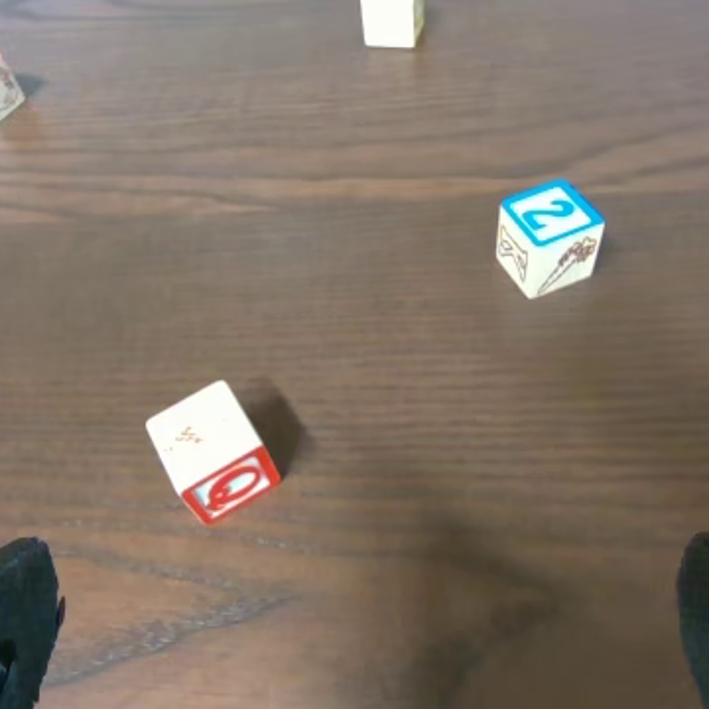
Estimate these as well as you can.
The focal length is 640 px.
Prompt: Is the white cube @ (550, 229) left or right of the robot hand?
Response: Right

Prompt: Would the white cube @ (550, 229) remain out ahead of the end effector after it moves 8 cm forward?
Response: Yes

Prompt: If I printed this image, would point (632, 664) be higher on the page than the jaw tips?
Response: No

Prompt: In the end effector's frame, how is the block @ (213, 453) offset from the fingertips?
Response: Left: 4.7 cm / down: 4.3 cm / forward: 10.0 cm

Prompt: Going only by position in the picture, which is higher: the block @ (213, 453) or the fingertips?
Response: The block @ (213, 453)

